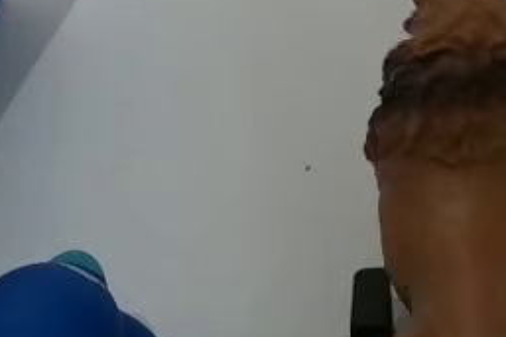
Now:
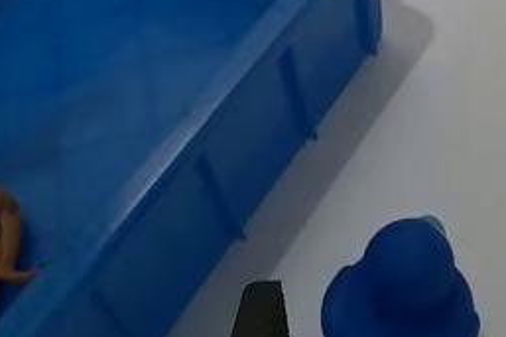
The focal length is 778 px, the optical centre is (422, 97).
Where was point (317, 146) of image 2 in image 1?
out of view
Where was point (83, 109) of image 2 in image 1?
out of view
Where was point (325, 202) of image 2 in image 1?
out of view
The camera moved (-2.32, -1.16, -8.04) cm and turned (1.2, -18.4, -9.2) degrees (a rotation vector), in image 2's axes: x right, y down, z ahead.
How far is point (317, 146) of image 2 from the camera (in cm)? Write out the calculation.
In image 1: out of view, so can't triangulate
Depth: about 30.1 cm
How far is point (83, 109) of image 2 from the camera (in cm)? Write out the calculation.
In image 1: out of view, so can't triangulate
Depth: about 31.0 cm
